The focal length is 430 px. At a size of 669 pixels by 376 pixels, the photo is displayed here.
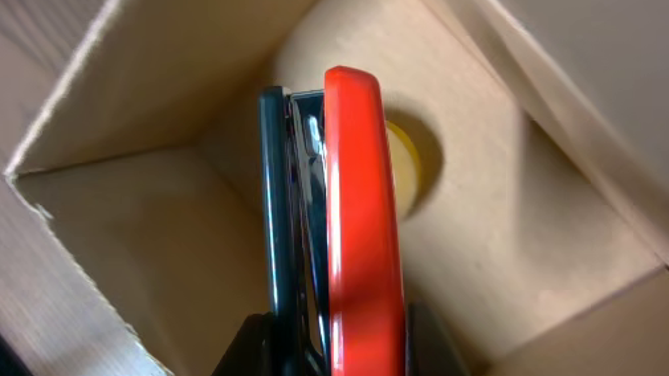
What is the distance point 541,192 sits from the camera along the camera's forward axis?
183 millimetres

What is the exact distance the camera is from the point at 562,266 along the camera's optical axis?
0.19 m

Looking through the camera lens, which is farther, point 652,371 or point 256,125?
point 256,125

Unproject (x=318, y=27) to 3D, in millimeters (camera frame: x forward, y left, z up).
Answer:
(197, 7, 74)

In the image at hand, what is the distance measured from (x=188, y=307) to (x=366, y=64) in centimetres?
12.7

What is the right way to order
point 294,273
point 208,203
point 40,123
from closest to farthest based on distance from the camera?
1. point 294,273
2. point 40,123
3. point 208,203

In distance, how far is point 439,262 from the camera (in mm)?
204

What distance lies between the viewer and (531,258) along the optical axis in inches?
7.49

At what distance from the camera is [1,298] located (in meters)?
0.32

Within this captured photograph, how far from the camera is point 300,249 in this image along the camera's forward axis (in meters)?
0.08

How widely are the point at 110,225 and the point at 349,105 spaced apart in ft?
0.40

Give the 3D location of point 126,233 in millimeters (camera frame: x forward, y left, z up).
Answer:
(161, 78, -17)

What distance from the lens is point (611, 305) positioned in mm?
179

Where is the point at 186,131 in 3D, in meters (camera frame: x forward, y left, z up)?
(0.210, 0.073, 0.028)

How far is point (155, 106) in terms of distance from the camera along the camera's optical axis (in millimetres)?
169

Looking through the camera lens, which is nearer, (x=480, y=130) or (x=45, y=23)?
(x=480, y=130)

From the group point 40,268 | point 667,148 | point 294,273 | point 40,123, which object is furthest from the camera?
point 40,268

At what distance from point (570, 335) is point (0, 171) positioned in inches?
13.82

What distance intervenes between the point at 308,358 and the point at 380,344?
1.2 centimetres

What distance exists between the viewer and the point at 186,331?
0.497 ft

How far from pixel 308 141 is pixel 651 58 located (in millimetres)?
155

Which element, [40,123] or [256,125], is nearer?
[40,123]

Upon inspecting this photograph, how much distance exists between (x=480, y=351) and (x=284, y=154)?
17.2 cm
